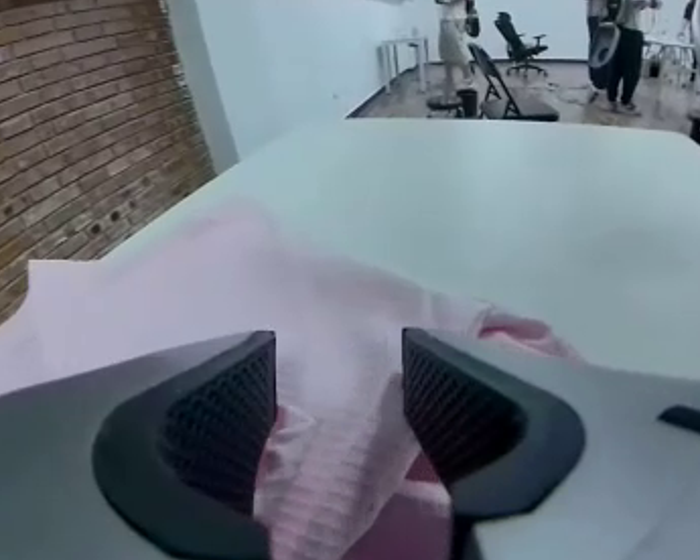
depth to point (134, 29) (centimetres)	79.5
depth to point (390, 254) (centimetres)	18.9
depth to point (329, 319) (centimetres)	15.5
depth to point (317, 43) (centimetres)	201.0
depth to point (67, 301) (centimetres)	17.5
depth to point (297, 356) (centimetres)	14.3
